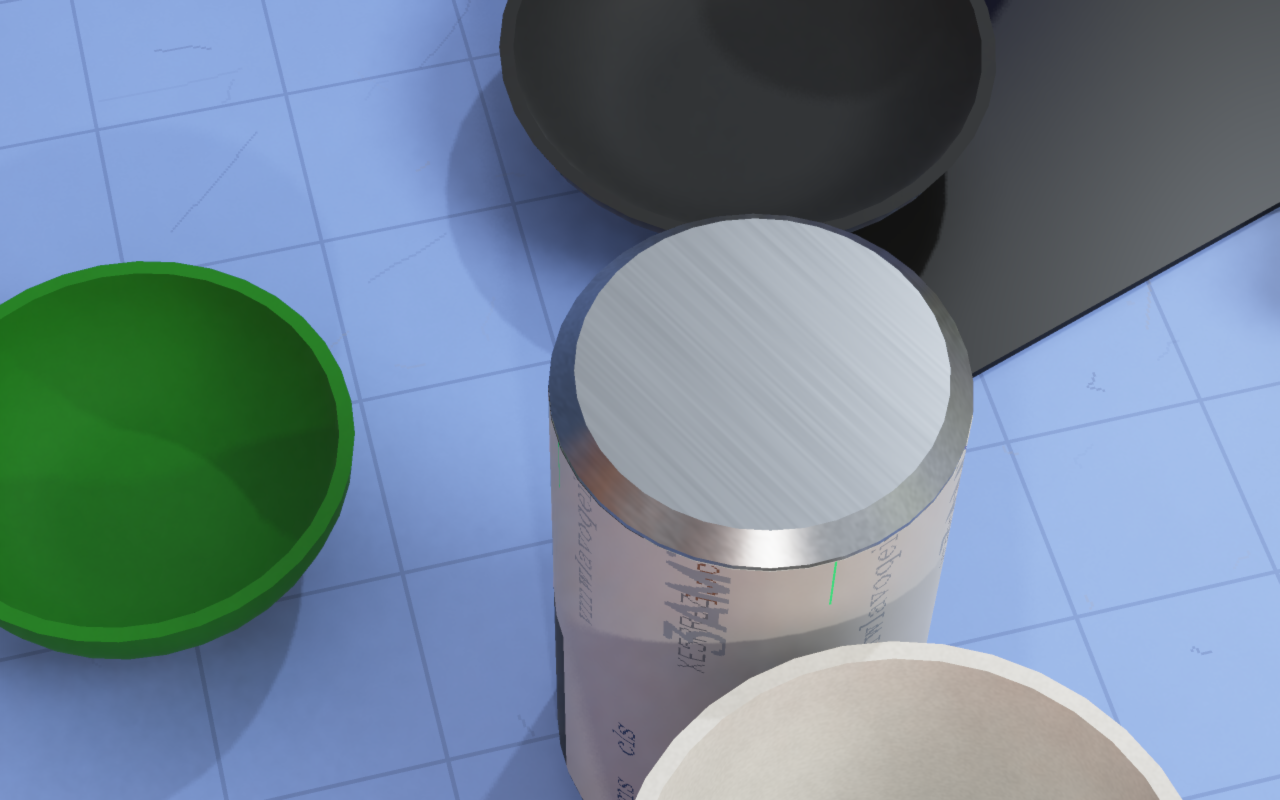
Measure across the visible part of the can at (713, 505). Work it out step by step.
Physical size: about 6.5 cm
Opposite edges: (551, 510), (955, 499)
Size in the image = sqrt((955 - 551)^2 + (510 - 499)^2) = 404 px
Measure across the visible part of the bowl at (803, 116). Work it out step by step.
Physical size: about 9.7 cm
Opposite edges: (517, 116), (983, 116)
Size in the image = 983 - 517 = 466 px
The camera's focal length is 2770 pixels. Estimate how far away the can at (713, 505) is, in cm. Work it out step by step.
Depth = focal length * physical size / size in the image = 2770 * 6.5 / 404 = 44.6 cm
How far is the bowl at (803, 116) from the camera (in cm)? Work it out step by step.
Depth = focal length * physical size / size in the image = 2770 * 9.7 / 466 = 57.7 cm
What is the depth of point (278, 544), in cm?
54.0
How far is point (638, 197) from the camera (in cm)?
58.5
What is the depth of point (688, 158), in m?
0.596
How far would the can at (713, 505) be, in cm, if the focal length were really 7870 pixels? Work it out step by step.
Depth = focal length * physical size / size in the image = 7870 * 6.5 / 404 = 126.6 cm
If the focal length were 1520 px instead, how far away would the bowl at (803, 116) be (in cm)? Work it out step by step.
Depth = focal length * physical size / size in the image = 1520 * 9.7 / 466 = 31.6 cm
